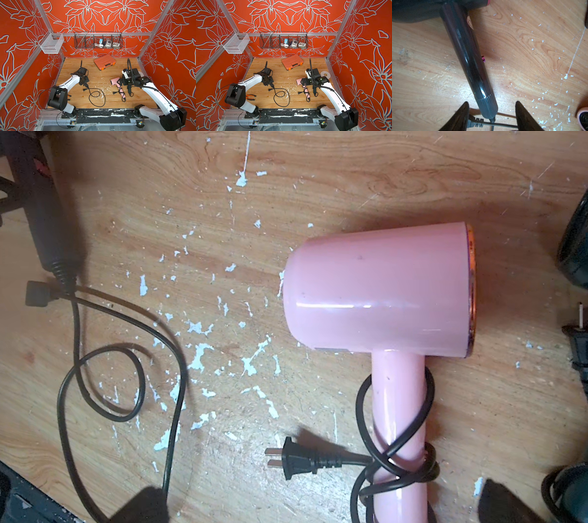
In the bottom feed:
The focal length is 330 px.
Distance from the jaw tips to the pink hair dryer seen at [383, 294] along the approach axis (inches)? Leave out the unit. 4.2
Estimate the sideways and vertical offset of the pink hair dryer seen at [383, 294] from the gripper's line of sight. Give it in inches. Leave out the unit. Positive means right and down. 1.2, -0.6
